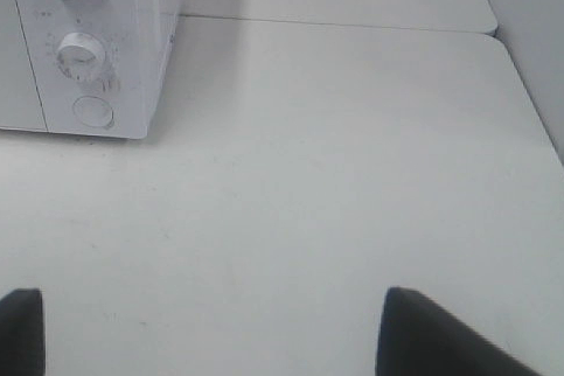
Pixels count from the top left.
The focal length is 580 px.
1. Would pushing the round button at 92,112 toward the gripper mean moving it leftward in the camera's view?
no
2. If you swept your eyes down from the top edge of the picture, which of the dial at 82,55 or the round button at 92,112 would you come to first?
the dial
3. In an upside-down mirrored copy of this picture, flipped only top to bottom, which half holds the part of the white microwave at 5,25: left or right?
left
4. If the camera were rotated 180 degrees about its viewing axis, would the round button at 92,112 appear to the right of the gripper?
yes
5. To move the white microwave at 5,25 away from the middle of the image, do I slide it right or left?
left
